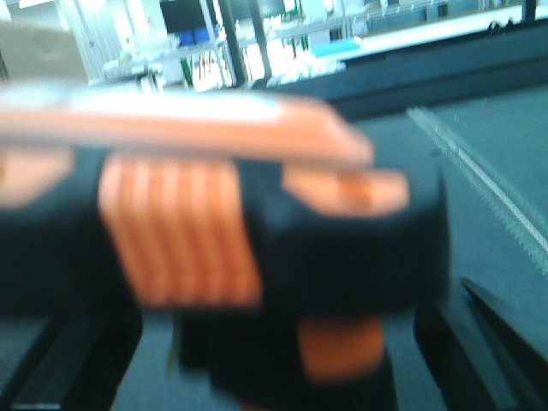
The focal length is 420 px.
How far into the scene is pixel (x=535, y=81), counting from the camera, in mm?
632 mm

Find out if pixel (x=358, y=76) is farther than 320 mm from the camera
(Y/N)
Y

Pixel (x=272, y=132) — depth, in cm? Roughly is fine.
7 cm

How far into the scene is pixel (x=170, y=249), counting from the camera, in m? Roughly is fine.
0.06 m

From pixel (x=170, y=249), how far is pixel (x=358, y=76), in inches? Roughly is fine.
25 in

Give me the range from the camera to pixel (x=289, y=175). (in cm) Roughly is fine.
6 cm

